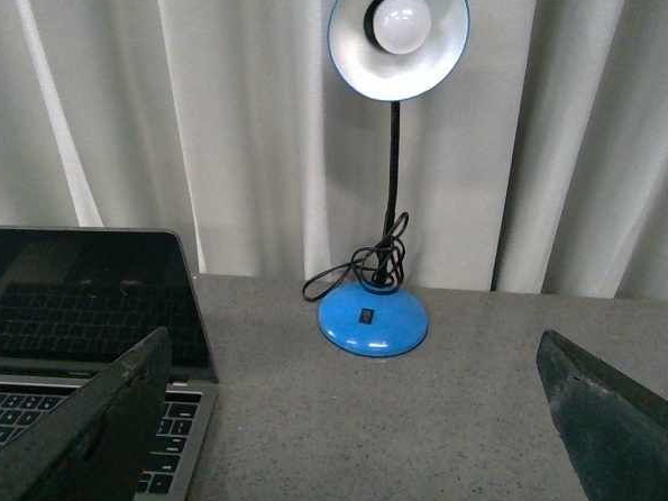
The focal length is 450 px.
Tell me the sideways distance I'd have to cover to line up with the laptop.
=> Relative to the jaws, the side-to-side position of the laptop is 0.232 m to the left.
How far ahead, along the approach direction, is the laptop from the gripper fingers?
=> Along the gripper's pointing direction, the laptop lies ahead of the fingertips by 0.252 m.
